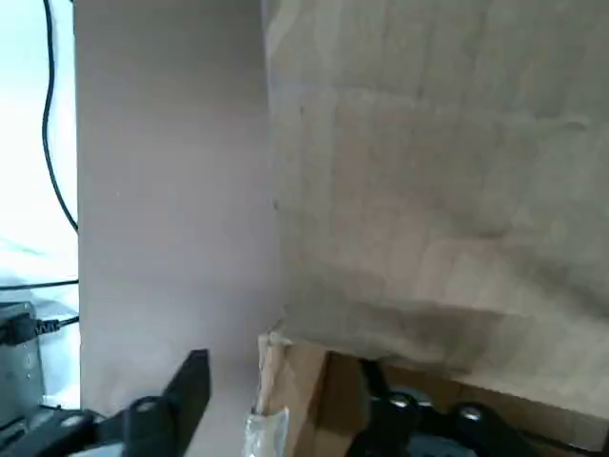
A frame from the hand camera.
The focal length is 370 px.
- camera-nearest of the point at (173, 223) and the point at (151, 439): the point at (151, 439)
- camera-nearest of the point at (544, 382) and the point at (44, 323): the point at (544, 382)
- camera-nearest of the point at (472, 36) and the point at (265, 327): the point at (472, 36)
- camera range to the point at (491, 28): 7.8 cm
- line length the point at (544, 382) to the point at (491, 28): 12.4 cm
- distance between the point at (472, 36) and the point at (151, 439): 11.5 cm
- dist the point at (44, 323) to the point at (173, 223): 18.9 cm
